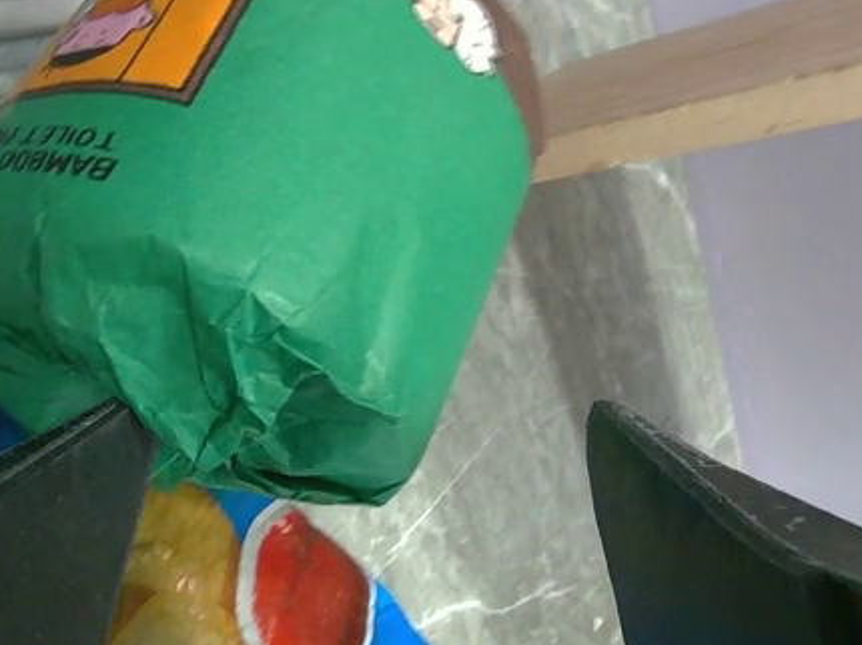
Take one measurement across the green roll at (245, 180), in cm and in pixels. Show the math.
Physical span ≈ 9.7 cm
Edge pixels: (60, 34), (462, 352)
Span in pixels = √((462 − 60)² + (352 − 34)²) = 513 px
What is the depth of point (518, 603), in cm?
36.1
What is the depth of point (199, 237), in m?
0.117
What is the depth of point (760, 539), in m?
0.081
